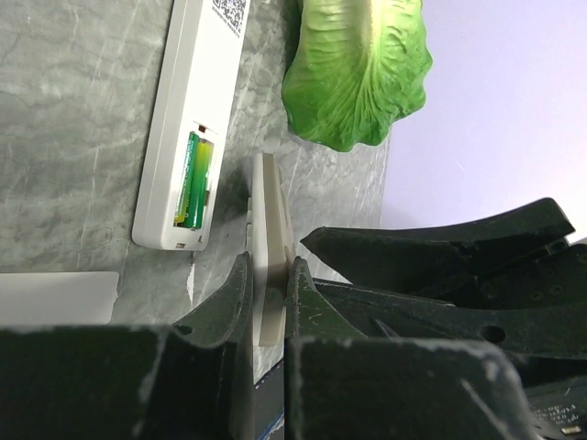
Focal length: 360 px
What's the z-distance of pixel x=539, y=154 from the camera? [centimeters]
66.6 centimeters
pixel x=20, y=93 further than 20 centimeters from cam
Nope
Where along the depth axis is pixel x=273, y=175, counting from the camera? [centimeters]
20.9 centimeters
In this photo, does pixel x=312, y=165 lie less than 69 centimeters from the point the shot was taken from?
Yep
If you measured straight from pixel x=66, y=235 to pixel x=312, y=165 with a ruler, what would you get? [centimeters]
25.6 centimeters
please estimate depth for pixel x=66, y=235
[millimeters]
140 millimeters
